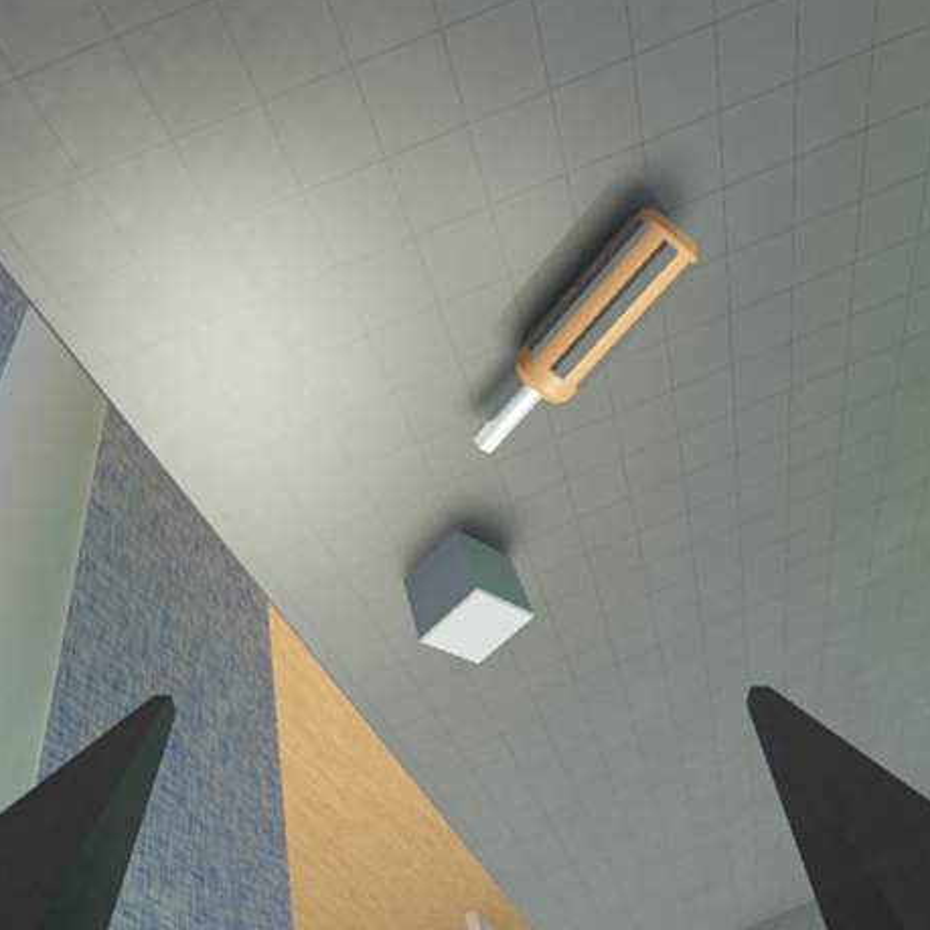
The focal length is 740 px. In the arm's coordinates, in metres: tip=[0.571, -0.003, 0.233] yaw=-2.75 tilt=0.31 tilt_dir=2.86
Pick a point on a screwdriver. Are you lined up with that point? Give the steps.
Screwdriver: pixel (596, 317)
Spot straight below the gripper: (345, 310)
Gap right in the image ≈ 0.080 m
Gap up in the image ≈ -0.002 m
Image right, in the arm's axes = (cos(yaw), sin(yaw)) = (cos(-2.75), sin(-2.75)) = (-0.924, -0.382)
Image up, in the arm's axes = (-sin(yaw), cos(yaw)) = (0.382, -0.924)
Move = gap right × image right + gap up × image up = 0.080 × (-0.924, -0.382) + (-0.002) × (0.382, -0.924) = (-0.075, -0.029) m
Target = tip + move = (0.571, -0.003) + (-0.075, -0.029) = (0.496, -0.032) m
Distance to move = √((-0.075)² + (-0.029)²) = 0.080 m
Lined up (within 0.02 m)? 0.080 ≥ 0.02, so no
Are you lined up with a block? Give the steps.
Block: pixel (467, 598)
Spot straight below the gripper: (345, 310)
Gap right in the image ≈ 0.032 m
Gap up in the image ≈ -0.117 m
Image right, in the arm's axes = (cos(yaw), sin(yaw)) = (cos(-2.75), sin(-2.75)) = (-0.924, -0.382)
Image up, in the arm's axes = (-sin(yaw), cos(yaw)) = (0.382, -0.924)
Move = gap right × image right + gap up × image up = 0.032 × (-0.924, -0.382) + (-0.117) × (0.382, -0.924) = (-0.074, 0.096) m
Target = tip + move = (0.571, -0.003) + (-0.074, 0.096) = (0.497, 0.093) m
Distance to move = √((-0.074)² + 0.096²) = 0.121 m
Lined up (within 0.02 m)? 0.121 ≥ 0.02, so no
